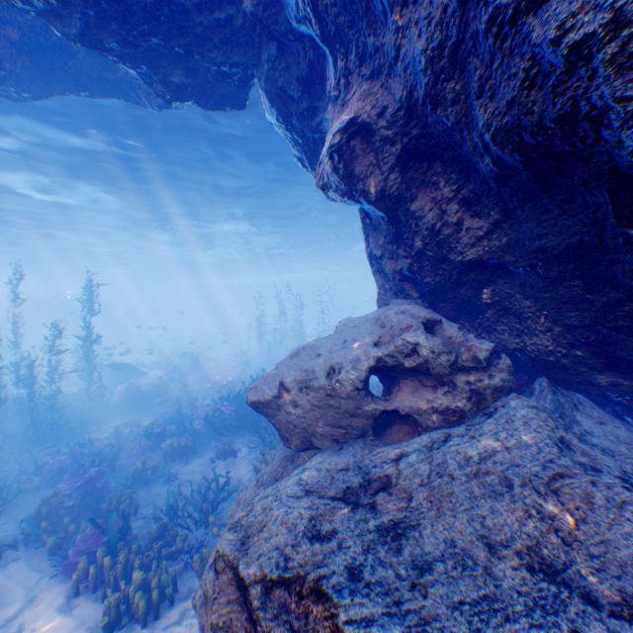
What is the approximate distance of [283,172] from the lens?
53.7 ft

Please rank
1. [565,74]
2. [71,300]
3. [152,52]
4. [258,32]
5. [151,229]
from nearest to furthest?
[565,74] → [258,32] → [152,52] → [151,229] → [71,300]

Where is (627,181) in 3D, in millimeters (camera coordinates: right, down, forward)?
(2040, -886, 2076)

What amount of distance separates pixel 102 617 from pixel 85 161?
16.5 m

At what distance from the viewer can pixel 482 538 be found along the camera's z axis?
2.76 metres

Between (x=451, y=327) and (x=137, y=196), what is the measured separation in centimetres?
2010

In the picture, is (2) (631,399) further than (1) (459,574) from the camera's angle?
Yes

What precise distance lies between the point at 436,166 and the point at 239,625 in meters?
5.16

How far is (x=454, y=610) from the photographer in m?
2.25

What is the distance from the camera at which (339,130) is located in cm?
431

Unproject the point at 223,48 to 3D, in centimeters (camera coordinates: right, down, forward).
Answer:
(-157, -448, 530)

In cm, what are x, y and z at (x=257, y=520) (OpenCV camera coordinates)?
(-63, 218, 337)

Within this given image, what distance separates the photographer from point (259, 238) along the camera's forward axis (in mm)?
30359

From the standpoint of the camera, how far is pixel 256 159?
14891 mm

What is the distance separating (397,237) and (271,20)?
12.2 ft

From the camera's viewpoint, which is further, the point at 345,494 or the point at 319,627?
the point at 345,494

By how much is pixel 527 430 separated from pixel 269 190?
714 inches

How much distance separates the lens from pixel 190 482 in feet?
33.6

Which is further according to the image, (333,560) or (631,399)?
(631,399)

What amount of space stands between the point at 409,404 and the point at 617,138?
139 inches

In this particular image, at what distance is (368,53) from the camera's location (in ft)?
12.8

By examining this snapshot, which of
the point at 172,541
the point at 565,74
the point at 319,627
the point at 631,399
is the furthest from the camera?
the point at 172,541

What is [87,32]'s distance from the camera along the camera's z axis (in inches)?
192
